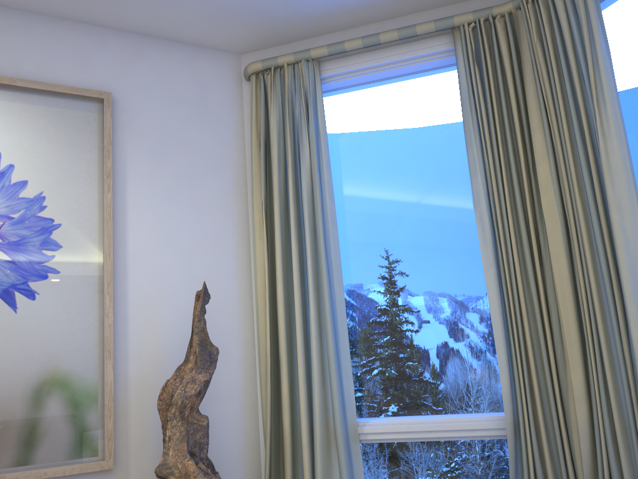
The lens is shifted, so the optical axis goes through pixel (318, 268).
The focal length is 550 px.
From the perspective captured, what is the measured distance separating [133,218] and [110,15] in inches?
32.7

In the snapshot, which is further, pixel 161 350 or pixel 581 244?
pixel 161 350

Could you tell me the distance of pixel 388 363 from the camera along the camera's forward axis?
225cm

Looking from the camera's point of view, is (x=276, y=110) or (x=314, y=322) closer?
(x=314, y=322)

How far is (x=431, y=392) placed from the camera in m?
2.19

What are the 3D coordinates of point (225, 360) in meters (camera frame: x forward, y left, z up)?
(2.28, 0.39, -0.38)

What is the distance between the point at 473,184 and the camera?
7.00 feet

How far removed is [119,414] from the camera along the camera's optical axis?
2060 mm

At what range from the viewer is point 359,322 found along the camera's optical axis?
2.32 m

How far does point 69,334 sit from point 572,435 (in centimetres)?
182

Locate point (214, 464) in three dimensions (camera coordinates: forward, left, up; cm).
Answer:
(218, 41, -77)

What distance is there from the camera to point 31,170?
2.07 m

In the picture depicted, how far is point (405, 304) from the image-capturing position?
2.27 metres

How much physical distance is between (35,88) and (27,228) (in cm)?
55

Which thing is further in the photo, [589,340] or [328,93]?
[328,93]

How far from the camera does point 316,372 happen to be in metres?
2.17

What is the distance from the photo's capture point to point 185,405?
1.95m

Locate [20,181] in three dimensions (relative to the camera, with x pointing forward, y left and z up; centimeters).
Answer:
(204, 110, 32)

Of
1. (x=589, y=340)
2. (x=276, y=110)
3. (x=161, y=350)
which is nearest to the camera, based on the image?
(x=589, y=340)

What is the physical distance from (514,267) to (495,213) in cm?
22

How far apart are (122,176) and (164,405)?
0.93 m

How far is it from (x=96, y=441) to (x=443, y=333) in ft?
4.50

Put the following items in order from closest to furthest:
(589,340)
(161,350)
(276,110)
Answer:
(589,340)
(161,350)
(276,110)
